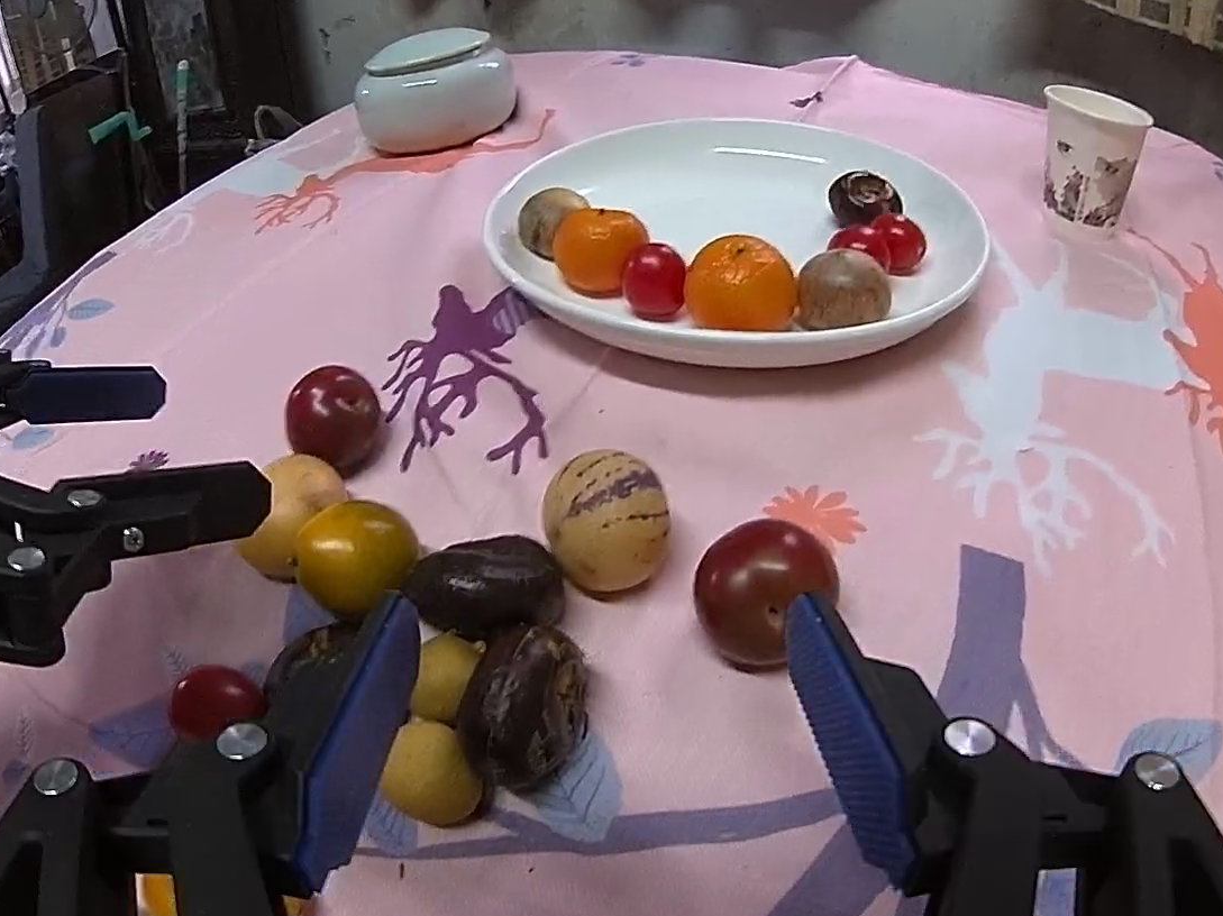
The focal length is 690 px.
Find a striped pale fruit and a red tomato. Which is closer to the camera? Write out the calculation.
Striped pale fruit: at (607, 522), depth ≈ 18.9 cm
Red tomato: at (657, 268), depth ≈ 28.6 cm
Compare the depths: 18.9 < 28.6
Closer: striped pale fruit
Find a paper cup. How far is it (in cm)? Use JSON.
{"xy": [1094, 131], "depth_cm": 29.1}
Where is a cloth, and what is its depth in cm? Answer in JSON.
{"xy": [1131, 506], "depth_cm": 19.7}
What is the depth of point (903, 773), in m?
0.07
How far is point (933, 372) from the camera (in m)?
0.27
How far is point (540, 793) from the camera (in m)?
0.16
